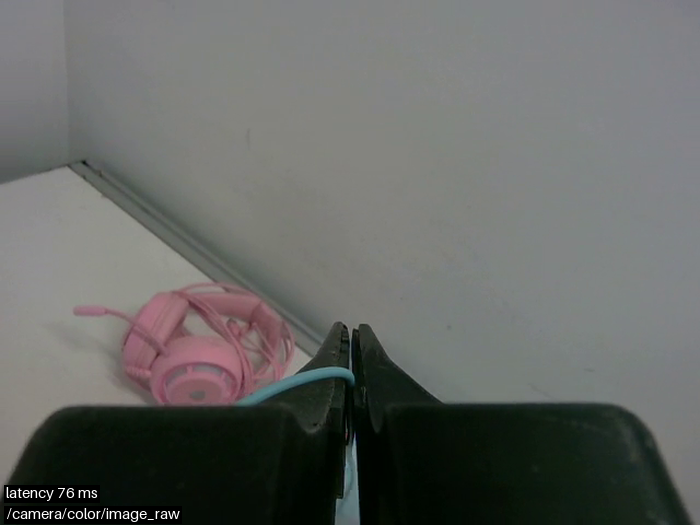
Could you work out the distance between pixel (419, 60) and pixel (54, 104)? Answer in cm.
Approximately 66.2 cm
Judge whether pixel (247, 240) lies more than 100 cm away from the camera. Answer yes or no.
No
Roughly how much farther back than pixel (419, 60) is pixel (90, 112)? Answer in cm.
Approximately 27.5 cm
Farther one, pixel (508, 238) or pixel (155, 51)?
Pixel (155, 51)
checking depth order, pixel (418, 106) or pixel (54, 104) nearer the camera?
Pixel (418, 106)
